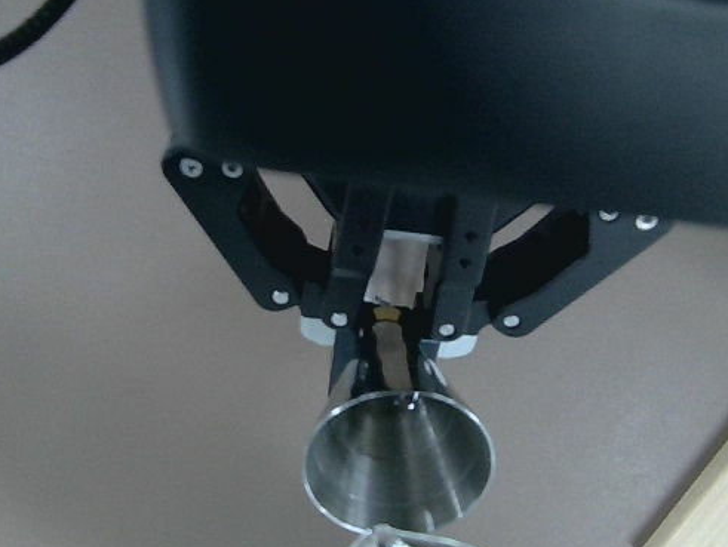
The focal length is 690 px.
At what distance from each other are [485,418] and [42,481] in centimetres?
33.5

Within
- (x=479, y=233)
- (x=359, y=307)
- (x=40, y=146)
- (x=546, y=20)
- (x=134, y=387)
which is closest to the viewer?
(x=546, y=20)

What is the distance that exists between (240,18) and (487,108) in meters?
0.025

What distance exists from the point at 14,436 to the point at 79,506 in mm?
72

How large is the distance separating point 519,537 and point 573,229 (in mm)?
387

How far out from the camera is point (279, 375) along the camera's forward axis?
48.3 cm

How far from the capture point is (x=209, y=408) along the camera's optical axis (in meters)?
0.492

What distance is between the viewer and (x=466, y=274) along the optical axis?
181mm

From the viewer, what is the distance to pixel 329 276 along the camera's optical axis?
0.191 meters

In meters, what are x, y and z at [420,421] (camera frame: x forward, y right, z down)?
(0.191, 0.016, 0.041)

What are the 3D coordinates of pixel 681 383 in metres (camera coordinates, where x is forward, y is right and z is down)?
(0.468, 0.215, 0.074)

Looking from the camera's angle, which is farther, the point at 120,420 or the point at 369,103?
the point at 120,420

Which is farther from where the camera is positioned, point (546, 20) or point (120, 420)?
point (120, 420)

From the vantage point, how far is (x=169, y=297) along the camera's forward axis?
1.553 ft

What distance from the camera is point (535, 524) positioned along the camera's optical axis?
50.0 cm

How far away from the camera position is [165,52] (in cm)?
6.7

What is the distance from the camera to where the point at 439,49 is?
0.211ft

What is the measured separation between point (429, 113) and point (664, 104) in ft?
0.074

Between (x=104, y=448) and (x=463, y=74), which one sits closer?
(x=463, y=74)

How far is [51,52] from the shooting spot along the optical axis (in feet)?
1.436

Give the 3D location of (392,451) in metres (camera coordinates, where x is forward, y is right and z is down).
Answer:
(0.192, 0.008, 0.050)

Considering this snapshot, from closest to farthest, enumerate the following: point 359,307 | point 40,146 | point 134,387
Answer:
point 359,307
point 40,146
point 134,387

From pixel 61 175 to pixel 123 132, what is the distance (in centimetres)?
5.3
